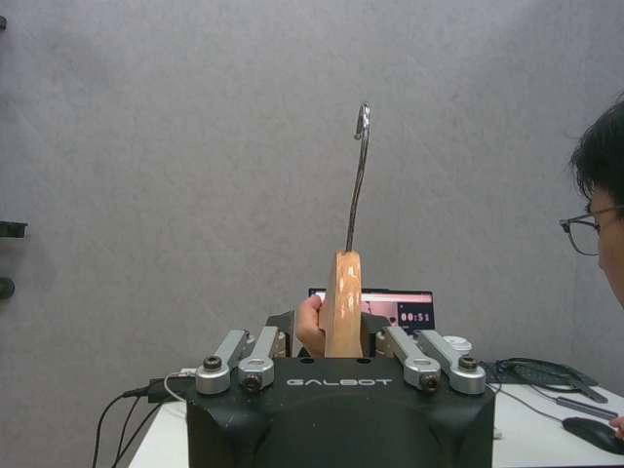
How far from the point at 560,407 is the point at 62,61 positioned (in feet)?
5.078

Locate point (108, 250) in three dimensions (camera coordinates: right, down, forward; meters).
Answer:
(-0.539, 0.037, 1.027)

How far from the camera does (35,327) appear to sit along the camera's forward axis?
1004 mm

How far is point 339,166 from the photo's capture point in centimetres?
110.4

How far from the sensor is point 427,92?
113.7cm

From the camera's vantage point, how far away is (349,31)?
1106 mm

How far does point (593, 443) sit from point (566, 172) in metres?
0.769

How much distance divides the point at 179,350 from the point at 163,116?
0.650 metres

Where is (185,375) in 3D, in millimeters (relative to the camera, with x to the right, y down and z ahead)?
(-282, 324, 879)

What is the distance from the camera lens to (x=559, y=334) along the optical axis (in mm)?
1199

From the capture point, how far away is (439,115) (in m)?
1.142

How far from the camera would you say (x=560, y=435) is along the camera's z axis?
77.8cm

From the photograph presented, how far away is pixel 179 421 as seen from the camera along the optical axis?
0.723m

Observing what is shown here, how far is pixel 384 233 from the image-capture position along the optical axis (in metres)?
1.122

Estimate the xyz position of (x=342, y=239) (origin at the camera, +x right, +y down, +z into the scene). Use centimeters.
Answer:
(10.3, 0.8, 110.3)

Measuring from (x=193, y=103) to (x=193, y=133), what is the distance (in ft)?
0.268

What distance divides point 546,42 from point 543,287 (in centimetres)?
77.5

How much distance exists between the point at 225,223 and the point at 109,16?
0.647 m
